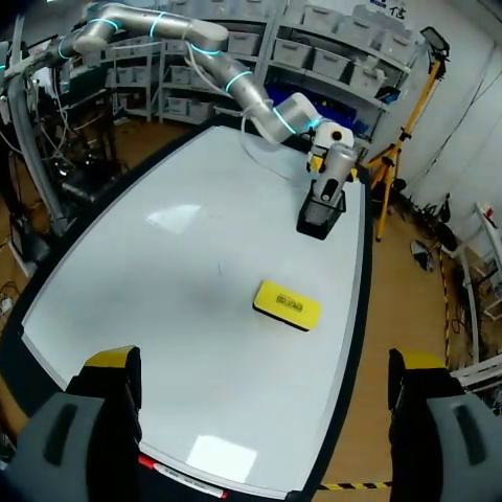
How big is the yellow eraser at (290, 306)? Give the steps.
Real size ≈ 10.9 cm
Opposite edges: (258, 293), (318, 319)
Size in the image = √((318 - 258)² + (319 - 293)²) = 65 px
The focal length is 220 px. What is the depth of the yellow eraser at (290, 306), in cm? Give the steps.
Distance from the camera = focal length × real size / size in the image = 220 × 10.9 / 65 = 36.9 cm
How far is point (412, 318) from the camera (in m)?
1.37
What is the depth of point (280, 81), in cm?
177.9
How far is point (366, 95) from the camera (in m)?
1.28
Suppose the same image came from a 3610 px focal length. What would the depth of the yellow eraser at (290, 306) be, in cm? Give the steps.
Distance from the camera = focal length × real size / size in the image = 3610 × 10.9 / 65 = 605.4 cm
